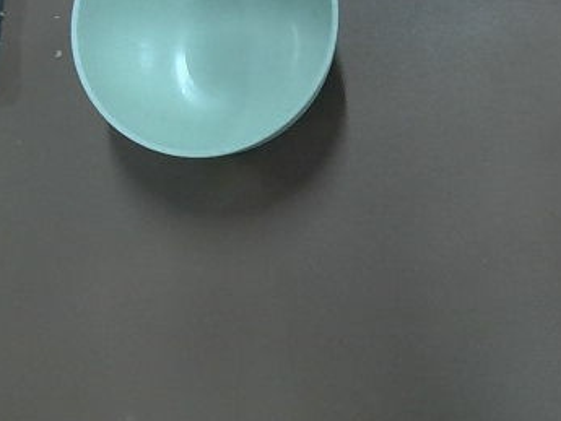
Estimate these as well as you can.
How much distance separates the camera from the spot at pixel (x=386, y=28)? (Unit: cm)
approximately 40.7 cm

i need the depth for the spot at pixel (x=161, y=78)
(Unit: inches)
approximately 16.4 in

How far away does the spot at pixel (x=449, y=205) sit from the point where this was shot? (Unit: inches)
approximately 15.4 in

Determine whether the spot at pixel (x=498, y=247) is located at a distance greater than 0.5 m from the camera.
no

